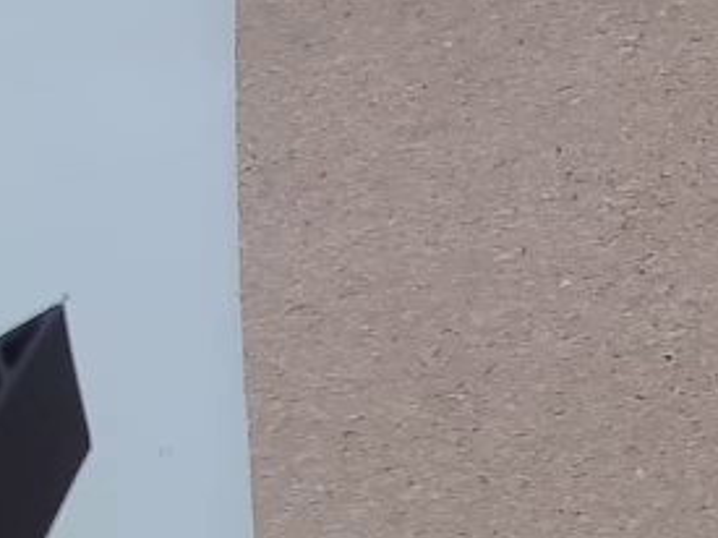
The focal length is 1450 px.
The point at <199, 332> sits 0.29 meters from the camera.
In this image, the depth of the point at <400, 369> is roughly 0.28 meters.
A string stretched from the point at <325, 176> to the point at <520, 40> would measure 0.05 meters.
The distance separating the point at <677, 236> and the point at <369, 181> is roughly 0.06 meters.
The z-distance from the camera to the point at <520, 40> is 0.29 meters.
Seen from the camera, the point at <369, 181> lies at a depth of 0.29 meters.
